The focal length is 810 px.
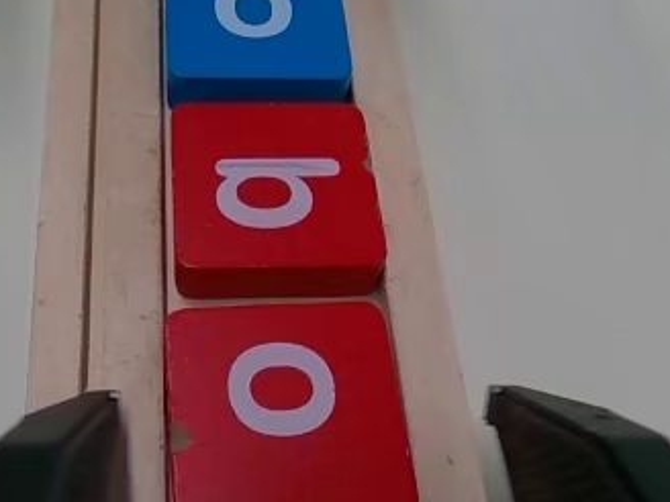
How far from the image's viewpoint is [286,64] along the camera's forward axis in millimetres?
137

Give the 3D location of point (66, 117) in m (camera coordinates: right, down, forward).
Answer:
(-0.045, -0.023, 0.134)

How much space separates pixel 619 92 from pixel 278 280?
0.270 ft

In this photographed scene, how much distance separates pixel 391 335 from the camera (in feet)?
0.401

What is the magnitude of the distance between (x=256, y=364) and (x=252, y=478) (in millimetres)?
16

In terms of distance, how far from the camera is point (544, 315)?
0.437 feet

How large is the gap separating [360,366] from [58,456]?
0.045m

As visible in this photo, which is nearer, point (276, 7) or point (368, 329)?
point (368, 329)

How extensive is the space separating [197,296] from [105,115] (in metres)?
0.039

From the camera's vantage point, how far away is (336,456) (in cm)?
10.3

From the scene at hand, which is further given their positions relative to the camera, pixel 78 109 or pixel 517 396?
pixel 78 109

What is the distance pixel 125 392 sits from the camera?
0.110 meters

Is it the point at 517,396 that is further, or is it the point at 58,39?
the point at 58,39

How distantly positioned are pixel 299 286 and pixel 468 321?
29 mm

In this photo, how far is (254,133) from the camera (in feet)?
0.420

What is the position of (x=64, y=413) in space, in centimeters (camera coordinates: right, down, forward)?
(-3.3, 2.0, 9.4)

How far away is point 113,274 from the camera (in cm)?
11.9

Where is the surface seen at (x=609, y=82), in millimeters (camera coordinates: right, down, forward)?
(51, -31, 163)

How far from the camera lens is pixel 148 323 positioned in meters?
0.116

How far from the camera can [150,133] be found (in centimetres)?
13.3

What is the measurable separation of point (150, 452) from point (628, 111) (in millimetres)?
109
